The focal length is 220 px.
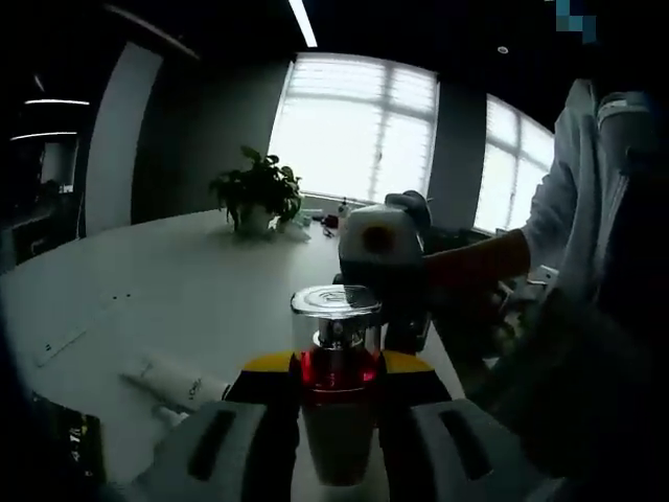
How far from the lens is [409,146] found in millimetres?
2115

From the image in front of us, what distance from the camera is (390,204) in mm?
214

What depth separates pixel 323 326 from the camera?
83 mm

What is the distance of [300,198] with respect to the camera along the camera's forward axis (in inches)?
37.74

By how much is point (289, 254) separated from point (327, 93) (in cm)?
222.2

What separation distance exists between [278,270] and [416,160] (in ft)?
6.974

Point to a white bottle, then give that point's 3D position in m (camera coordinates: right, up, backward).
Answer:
[180, 384], at (-0.168, -0.141, -0.156)

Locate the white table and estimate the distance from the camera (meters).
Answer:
(157,293), 0.318 meters

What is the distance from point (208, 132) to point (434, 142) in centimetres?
267.6

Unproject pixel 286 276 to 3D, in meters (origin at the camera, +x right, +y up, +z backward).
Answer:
(-0.129, -0.063, -0.537)

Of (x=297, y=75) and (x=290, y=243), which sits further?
(x=297, y=75)

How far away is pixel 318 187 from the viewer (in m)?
2.302

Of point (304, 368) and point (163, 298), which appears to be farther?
point (163, 298)

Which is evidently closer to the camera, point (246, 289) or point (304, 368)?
point (304, 368)

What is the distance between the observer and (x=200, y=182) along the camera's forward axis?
2271mm

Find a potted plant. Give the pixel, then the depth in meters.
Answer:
(254, 188), 0.789 meters

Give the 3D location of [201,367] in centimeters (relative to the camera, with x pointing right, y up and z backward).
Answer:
(-17.1, -14.4, -20.8)

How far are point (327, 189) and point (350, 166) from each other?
349 mm

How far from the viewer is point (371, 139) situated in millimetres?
2132

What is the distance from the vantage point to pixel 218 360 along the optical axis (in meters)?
0.231
